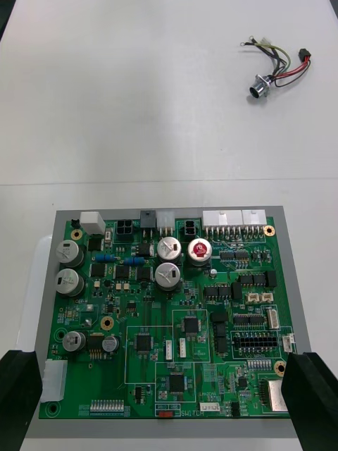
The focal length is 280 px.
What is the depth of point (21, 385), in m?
0.086
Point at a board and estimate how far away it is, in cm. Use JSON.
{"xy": [201, 347], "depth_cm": 19.2}
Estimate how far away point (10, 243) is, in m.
0.378
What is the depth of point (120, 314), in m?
0.203
